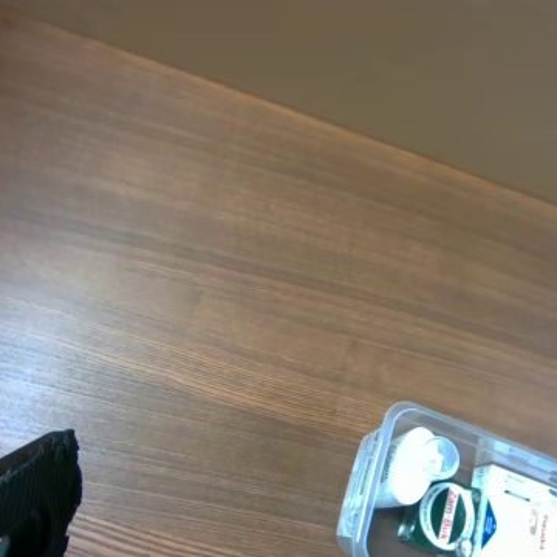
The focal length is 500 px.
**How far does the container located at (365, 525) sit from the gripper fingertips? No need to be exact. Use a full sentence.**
Measured at the fingertips, my distance to the container located at (365, 525) is 14 in.

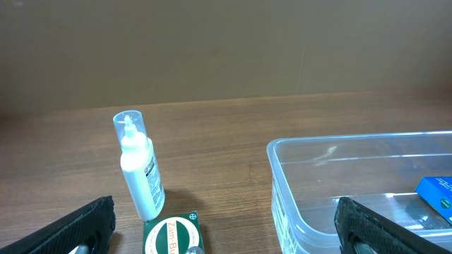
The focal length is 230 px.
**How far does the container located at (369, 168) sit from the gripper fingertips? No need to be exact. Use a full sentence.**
Measured at the fingertips, my distance to the container located at (369, 168) is 11 in.

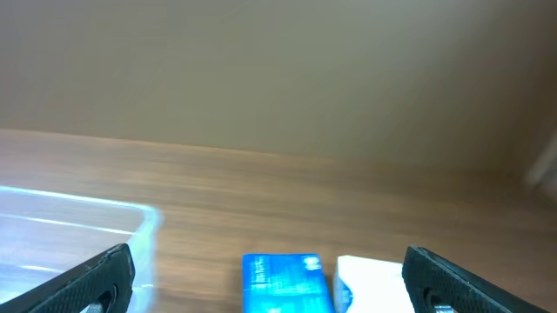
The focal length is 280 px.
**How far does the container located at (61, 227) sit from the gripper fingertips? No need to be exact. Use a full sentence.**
Measured at the fingertips, my distance to the container located at (61, 227) is 15 in.

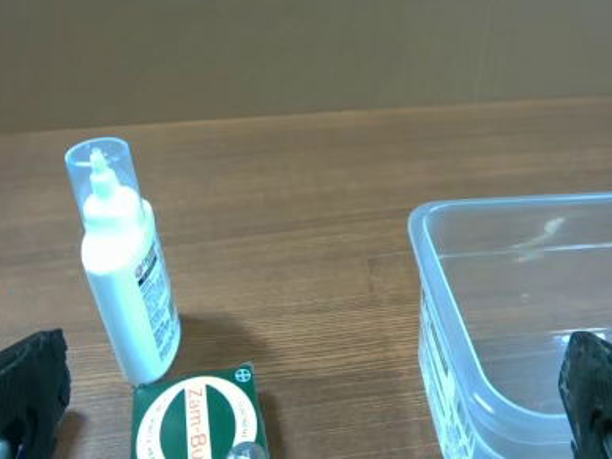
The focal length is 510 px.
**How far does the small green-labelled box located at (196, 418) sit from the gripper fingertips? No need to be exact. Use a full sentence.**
Measured at the fingertips, my distance to the small green-labelled box located at (196, 418) is 7 in.

